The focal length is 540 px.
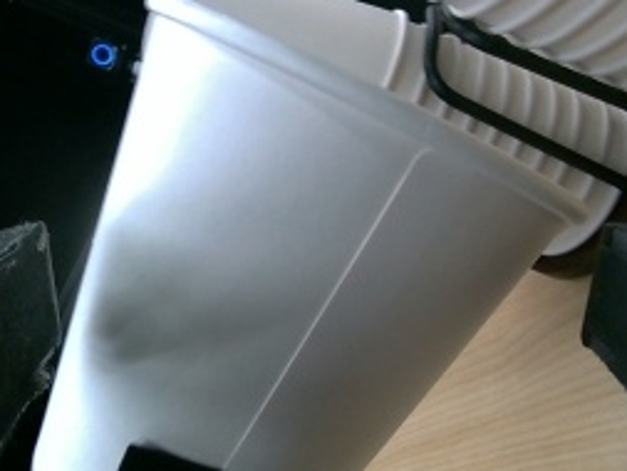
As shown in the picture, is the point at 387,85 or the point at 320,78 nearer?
the point at 320,78

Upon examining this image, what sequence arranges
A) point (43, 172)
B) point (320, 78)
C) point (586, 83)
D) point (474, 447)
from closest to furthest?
point (320, 78) < point (586, 83) < point (474, 447) < point (43, 172)

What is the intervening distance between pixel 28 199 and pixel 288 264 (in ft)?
4.681

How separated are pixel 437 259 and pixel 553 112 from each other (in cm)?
20.4

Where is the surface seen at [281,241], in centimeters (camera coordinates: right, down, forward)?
(-0.5, 0.1, 7.6)

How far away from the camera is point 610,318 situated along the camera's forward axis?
8.5 centimetres

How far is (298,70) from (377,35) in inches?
7.25

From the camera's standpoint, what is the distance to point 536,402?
28.9 cm

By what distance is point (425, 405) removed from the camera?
390 millimetres

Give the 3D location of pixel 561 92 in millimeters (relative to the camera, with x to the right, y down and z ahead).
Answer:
(114, -66, 255)

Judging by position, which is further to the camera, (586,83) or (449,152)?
(586,83)

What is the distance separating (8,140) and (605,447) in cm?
145.9

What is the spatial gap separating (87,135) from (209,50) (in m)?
1.465

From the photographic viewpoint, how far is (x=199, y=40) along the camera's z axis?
0.231ft

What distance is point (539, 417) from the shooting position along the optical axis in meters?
0.283

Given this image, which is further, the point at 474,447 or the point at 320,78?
the point at 474,447

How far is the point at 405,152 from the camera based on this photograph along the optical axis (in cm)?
7.0

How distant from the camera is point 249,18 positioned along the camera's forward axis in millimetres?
228

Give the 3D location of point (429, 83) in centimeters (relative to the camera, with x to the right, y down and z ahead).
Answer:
(4.9, -6.5, 23.1)

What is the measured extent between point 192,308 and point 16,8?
170.4cm

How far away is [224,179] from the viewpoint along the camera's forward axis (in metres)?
0.075

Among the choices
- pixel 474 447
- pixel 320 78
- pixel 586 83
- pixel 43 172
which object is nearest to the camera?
pixel 320 78

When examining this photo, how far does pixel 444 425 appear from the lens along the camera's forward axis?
0.357 metres
